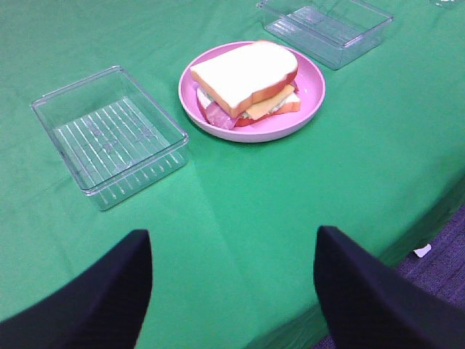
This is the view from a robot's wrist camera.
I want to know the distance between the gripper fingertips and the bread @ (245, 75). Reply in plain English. Distance from the fingertips to the bread @ (245, 75): 39.5 cm.
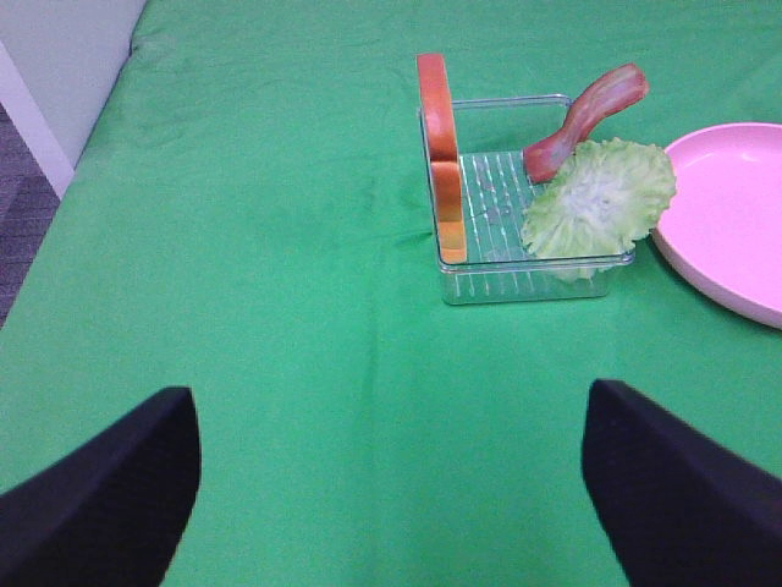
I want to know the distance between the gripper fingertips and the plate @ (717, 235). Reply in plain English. Distance from the fingertips to the plate: 43.4 cm.
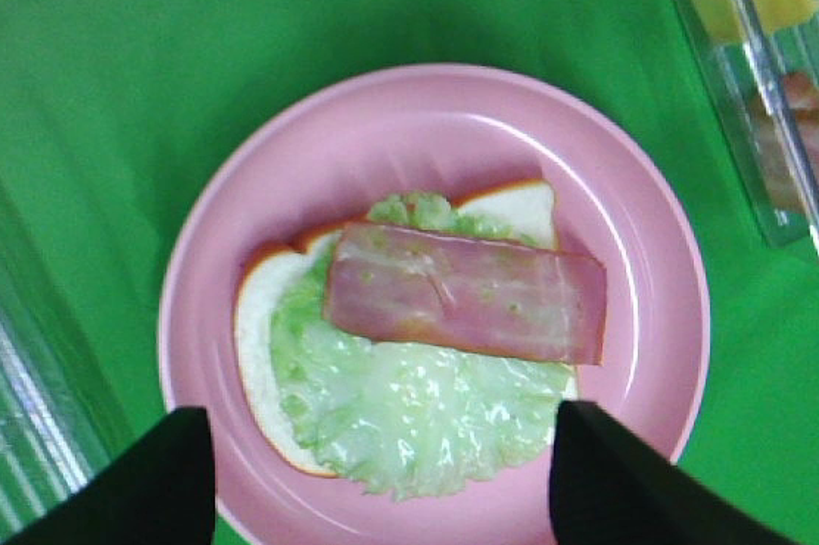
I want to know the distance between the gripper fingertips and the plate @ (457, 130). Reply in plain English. Distance from the fingertips to the plate: 18.7 cm.
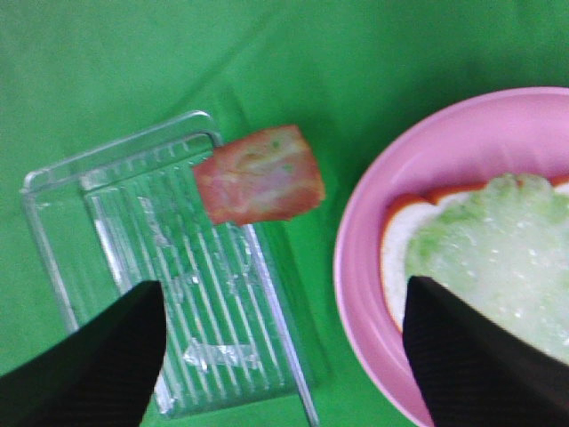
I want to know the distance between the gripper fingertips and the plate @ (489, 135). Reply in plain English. Distance from the fingertips to the plate: 18.9 cm.
